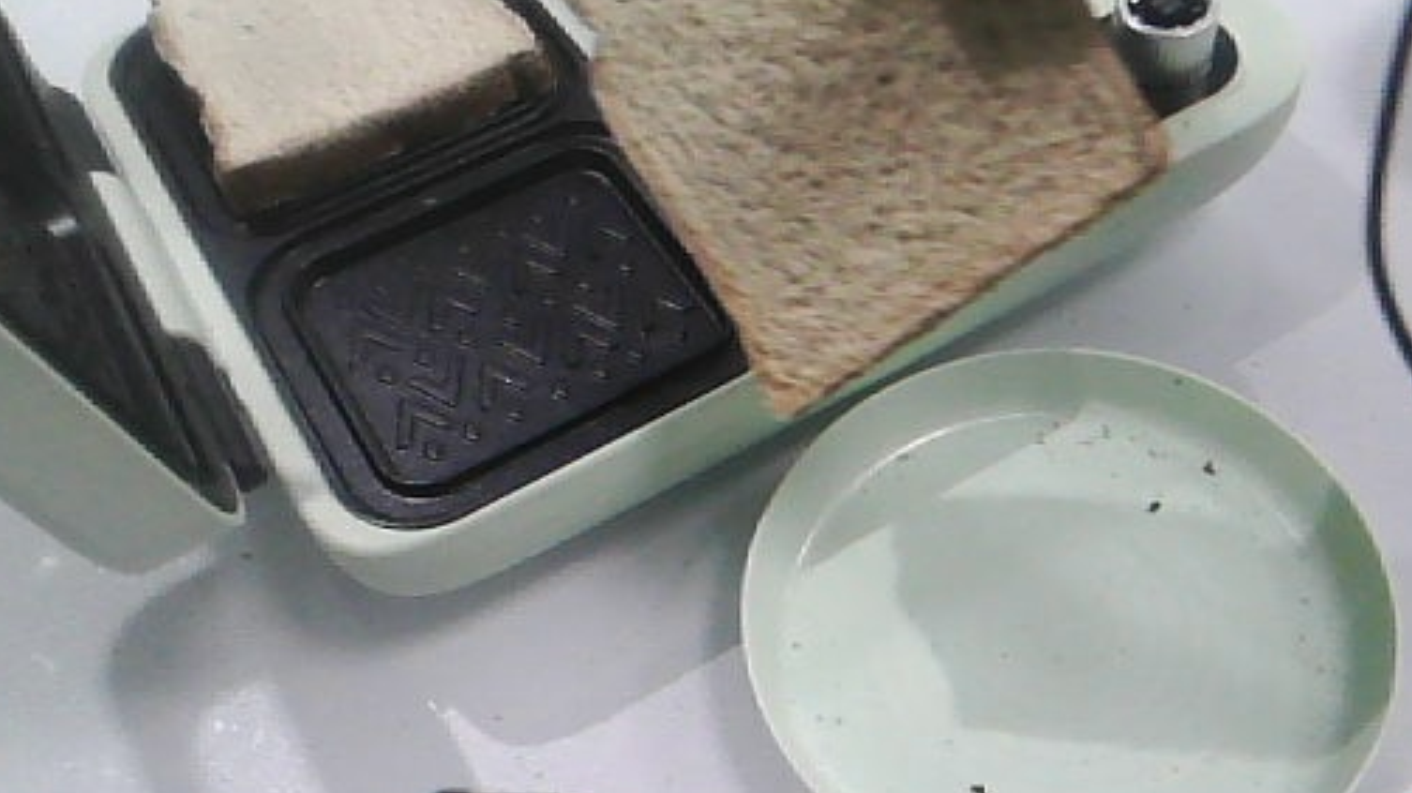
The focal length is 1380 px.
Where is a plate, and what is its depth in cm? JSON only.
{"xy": [1067, 603], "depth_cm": 41.5}
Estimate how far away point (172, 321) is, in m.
0.382
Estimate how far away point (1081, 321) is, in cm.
47.8
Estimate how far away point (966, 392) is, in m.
0.445
